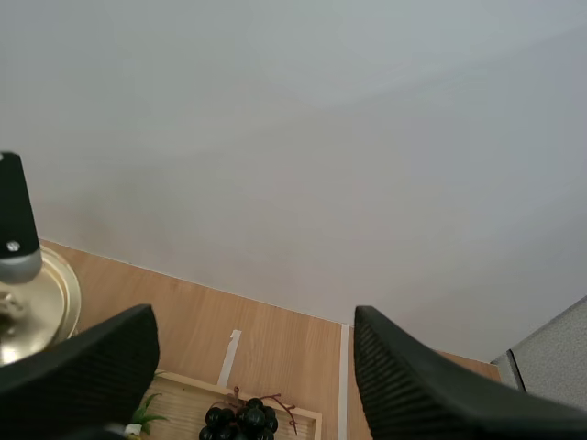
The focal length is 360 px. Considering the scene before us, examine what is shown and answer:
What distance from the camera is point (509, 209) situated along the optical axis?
38.4cm

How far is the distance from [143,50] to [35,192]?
281 millimetres

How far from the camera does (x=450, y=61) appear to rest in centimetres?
29.4

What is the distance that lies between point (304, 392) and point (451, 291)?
24.4cm

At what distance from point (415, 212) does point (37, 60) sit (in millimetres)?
419

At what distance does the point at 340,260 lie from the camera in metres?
0.474

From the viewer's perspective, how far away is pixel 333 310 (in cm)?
55.1

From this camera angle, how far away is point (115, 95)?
35.7 centimetres

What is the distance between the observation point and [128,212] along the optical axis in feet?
1.541

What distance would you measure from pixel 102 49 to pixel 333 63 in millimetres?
214

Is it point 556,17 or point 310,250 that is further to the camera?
point 310,250

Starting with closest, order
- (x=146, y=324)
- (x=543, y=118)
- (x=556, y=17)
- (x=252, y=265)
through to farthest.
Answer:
(x=146, y=324) < (x=556, y=17) < (x=543, y=118) < (x=252, y=265)

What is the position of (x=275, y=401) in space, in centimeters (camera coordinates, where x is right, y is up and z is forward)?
(-2.5, -22.2, 44.0)

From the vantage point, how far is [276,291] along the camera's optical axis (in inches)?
21.19

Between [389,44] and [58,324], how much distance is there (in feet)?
1.415

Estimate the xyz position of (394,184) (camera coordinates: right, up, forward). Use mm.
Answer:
(107, 42, 383)

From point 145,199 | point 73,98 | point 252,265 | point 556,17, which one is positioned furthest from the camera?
point 252,265

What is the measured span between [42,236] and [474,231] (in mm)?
601

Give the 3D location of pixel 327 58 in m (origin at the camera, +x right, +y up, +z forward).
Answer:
(0.028, 0.143, 0.305)

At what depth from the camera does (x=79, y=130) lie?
392mm

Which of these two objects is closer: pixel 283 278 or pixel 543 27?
pixel 543 27

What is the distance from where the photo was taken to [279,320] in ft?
1.789

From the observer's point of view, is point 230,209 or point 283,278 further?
point 283,278
